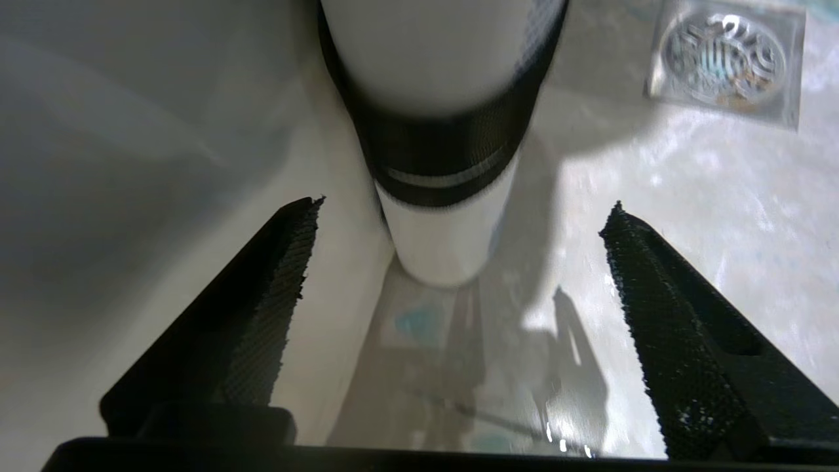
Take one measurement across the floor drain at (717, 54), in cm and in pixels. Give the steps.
Actual size ≈ 9.7 cm
Edges: (653, 42), (801, 70)
Size in the image = √((801 - 653)² + (70 - 42)²) = 151 px
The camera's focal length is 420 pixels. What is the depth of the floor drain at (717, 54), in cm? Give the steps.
Distance from the camera = focal length × actual size / size in the image = 420 × 9.7 / 151 = 27.0 cm
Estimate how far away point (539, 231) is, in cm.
25.4
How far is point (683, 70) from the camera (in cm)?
28.2
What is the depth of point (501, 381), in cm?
22.9
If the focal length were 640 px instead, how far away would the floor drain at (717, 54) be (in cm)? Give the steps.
Distance from the camera = focal length × actual size / size in the image = 640 × 9.7 / 151 = 41.1 cm
